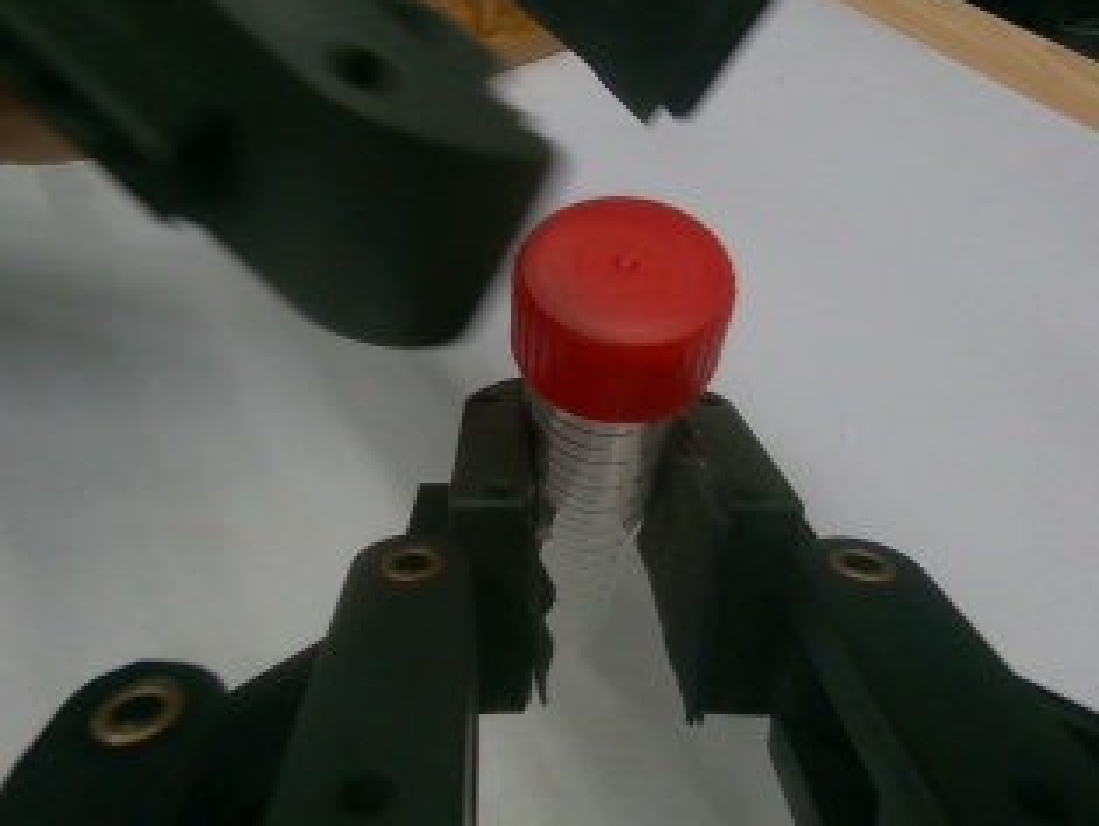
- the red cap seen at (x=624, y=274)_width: 1.8 centimeters
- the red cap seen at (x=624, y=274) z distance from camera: 6.4 centimeters
